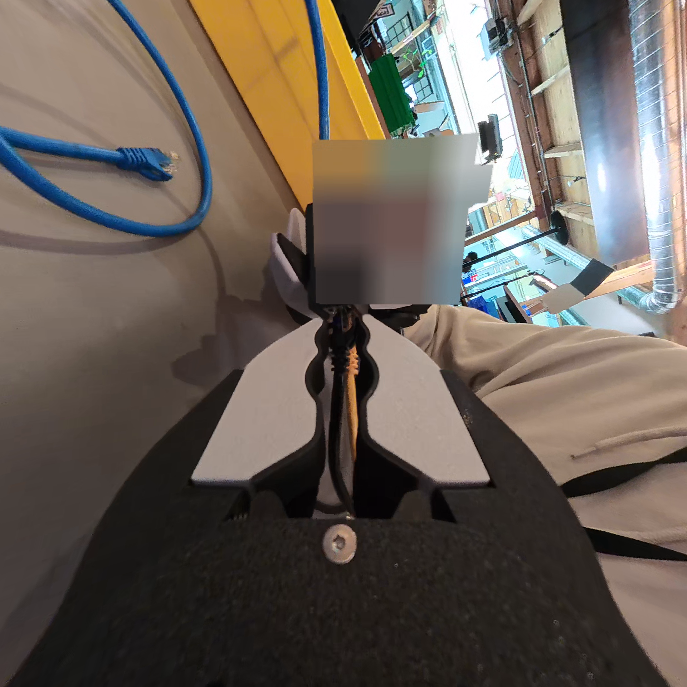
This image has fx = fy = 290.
Input: Need depth of the surface at (176,13) from the camera. I need it in mm. Format: JSON
Output: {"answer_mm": 248}
Input: Tell me how far it is between the surface at (176,13) and the surface at (675,290). I need it in mm. Format: JSON
Output: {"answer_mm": 4683}
Input: Please identify which of the surface at (606,250) and the surface at (675,290) is nearest the camera. Format: JSON
Output: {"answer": "surface at (675,290)"}
Input: The surface at (150,303) vs the surface at (224,627): is the first one nearer the camera? Format: JSON
Output: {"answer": false}
Input: Distance of the surface at (618,116) relative to the surface at (150,303)? I need it in mm. Format: JSON
Output: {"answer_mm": 4760}
Input: Quick one: depth of the surface at (618,116)? I need it in mm. Format: JSON
Output: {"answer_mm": 3015}
Input: Tell me how far into the scene the surface at (31,127) sits, measured from the camera. I need it in mm. Format: JSON
Output: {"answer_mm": 127}
